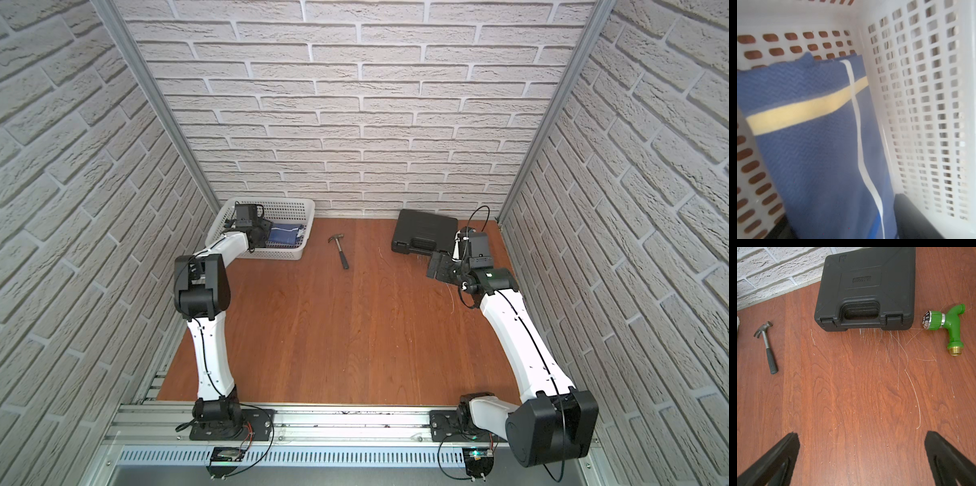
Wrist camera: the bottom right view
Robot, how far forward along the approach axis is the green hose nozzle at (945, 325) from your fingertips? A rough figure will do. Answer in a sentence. Moving straight along its axis, the tool tip reaches the level of the green hose nozzle at (945, 325) after 24 cm.
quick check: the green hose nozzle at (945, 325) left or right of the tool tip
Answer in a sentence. With the gripper as reference, the green hose nozzle at (945, 325) sits to the right.
